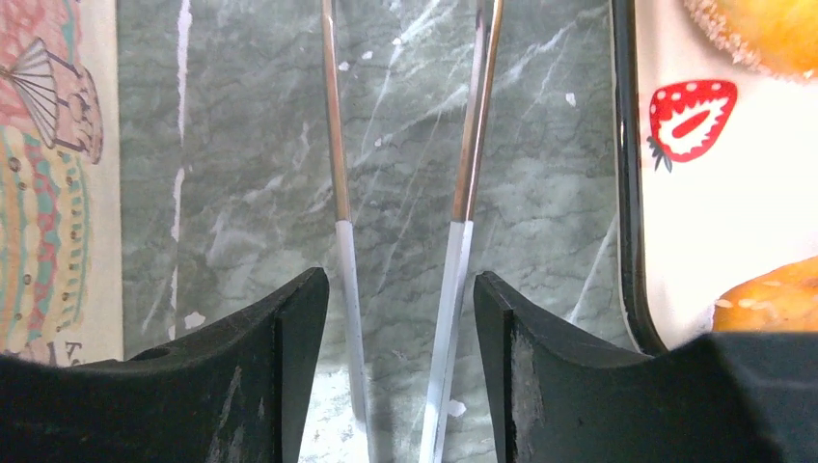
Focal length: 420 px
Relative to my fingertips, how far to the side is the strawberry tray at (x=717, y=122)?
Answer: right by 121 mm
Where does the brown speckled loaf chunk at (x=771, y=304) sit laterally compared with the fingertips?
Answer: right by 107 mm
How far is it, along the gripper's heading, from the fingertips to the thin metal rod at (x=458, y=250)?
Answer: roughly 19 mm
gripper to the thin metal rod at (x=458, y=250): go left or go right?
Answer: right
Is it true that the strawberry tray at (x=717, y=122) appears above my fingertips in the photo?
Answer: yes
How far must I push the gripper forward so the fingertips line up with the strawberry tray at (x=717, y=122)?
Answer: roughly 53 mm
